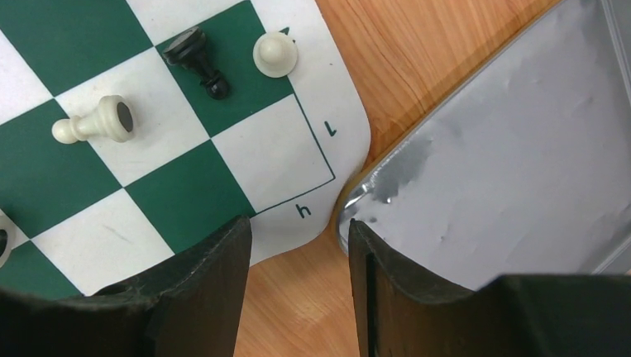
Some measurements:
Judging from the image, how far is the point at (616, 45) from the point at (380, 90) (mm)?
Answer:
Straight-line distance, the point at (616, 45) to the point at (380, 90): 136 mm.
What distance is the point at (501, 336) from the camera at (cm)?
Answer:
The camera is separated from the point at (501, 336) by 3.4 cm.
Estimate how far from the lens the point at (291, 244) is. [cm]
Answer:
From where the picture was taken, the point at (291, 244) is about 15.9 cm away.
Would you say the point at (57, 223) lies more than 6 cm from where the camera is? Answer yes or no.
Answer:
Yes.
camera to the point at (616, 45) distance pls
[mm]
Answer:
The point at (616, 45) appears at a camera distance of 186 mm.
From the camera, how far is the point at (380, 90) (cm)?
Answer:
Looking through the camera, the point at (380, 90) is about 15.5 cm away.
